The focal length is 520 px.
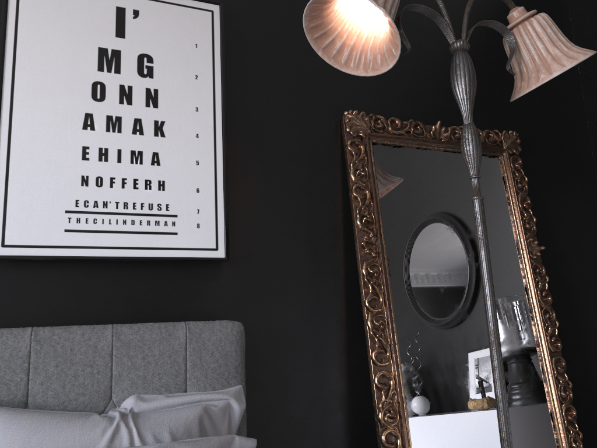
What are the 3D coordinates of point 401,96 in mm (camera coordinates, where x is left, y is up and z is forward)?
(-491, 654, 2453)

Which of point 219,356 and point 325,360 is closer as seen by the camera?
point 219,356

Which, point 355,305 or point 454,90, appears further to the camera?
point 355,305

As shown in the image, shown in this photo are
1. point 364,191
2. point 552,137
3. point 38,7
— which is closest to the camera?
point 38,7

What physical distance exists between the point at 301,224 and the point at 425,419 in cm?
91

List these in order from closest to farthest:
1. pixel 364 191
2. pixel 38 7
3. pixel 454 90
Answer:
pixel 454 90
pixel 38 7
pixel 364 191

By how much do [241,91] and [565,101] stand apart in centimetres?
188

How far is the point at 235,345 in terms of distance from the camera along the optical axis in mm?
1773

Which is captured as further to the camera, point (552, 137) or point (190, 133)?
point (552, 137)

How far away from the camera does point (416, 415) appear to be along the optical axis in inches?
78.7

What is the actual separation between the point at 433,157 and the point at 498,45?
0.87m

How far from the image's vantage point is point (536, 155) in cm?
271

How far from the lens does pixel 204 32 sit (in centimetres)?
208

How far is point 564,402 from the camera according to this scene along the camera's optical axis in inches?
88.8

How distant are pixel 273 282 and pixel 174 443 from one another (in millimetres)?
844

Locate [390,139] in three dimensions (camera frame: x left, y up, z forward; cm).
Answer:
(-41, 42, 231)

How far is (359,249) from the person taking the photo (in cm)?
211

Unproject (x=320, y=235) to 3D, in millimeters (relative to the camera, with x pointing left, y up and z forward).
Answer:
(-93, -4, 2148)

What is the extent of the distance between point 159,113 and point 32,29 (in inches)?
20.1

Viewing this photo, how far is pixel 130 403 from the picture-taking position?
5.15 feet

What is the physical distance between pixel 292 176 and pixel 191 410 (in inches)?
40.1

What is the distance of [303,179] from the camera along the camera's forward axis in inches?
85.4

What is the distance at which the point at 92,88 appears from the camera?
6.12ft
